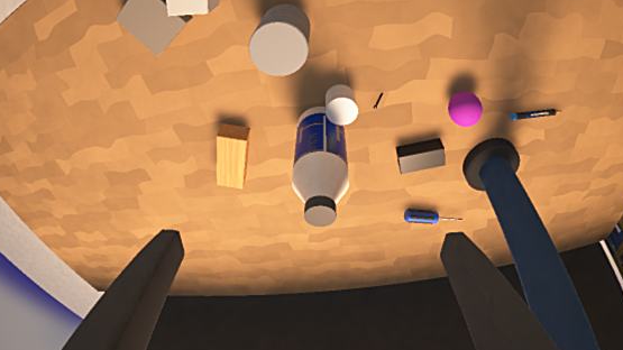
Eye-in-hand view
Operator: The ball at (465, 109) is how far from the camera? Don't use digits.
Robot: Three hundred thirty-four millimetres.
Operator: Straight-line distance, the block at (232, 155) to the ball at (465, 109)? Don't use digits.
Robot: Two hundred eighty-six millimetres.
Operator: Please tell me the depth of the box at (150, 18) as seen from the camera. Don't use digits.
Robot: Two hundred eighty-four millimetres.
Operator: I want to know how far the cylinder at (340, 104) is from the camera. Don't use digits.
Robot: Three hundred forty-six millimetres.
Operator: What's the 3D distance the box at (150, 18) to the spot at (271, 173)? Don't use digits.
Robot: Two hundred sixty-four millimetres.
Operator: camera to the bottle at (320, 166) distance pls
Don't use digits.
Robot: Three hundred eight millimetres.
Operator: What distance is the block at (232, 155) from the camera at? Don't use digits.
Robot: Four hundred two millimetres.
